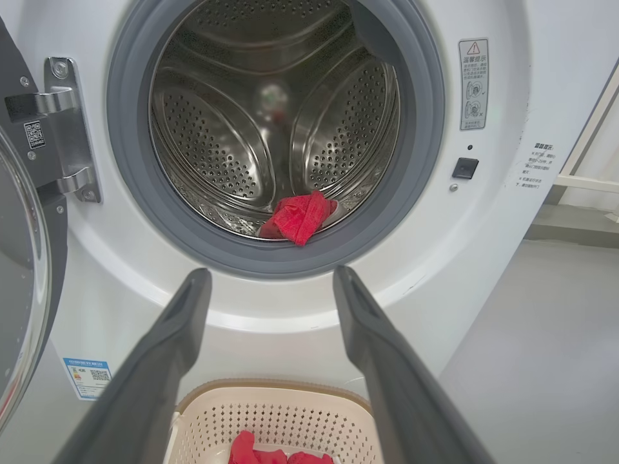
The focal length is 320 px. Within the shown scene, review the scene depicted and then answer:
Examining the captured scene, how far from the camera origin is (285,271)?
0.397m

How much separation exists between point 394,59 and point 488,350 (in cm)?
71.1

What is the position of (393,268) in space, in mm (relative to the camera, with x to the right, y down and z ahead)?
(103, 46, 409)

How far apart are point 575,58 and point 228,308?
444 millimetres

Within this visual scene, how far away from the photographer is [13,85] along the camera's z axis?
0.198 meters

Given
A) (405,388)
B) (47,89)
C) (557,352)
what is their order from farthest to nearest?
1. (557,352)
2. (47,89)
3. (405,388)

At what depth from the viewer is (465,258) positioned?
389 millimetres

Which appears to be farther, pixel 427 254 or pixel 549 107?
pixel 427 254

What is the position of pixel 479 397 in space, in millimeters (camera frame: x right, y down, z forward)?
(326, 320, 643)

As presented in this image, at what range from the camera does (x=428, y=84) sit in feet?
0.973

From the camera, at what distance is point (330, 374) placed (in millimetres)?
481

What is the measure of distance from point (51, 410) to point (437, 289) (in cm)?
62.7

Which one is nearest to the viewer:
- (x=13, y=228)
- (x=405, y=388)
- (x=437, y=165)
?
(x=405, y=388)

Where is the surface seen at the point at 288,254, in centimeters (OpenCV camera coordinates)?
(-2.7, 3.0, 40.6)

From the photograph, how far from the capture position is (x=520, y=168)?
335mm

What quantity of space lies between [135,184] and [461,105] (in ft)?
1.105

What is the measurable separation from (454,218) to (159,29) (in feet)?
1.171

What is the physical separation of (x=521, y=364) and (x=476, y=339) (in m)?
0.098

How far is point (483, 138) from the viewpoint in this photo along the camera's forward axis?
33.4 centimetres

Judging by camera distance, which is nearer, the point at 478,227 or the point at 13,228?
the point at 13,228

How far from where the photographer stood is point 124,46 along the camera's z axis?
0.245 m

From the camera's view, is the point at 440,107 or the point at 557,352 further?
the point at 557,352

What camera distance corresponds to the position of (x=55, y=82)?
24.7 cm
